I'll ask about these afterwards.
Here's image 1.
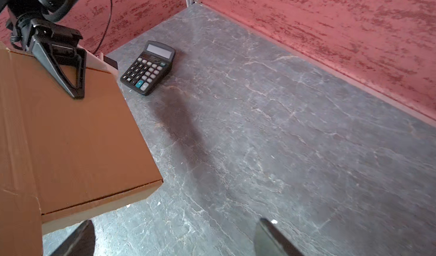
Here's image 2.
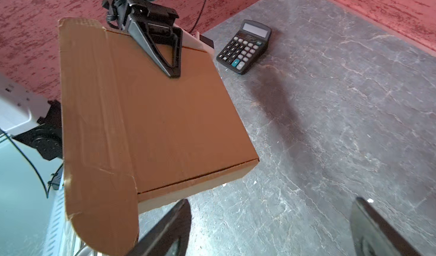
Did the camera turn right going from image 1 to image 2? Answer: no
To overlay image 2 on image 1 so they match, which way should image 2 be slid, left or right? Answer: left
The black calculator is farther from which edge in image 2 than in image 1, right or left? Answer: left
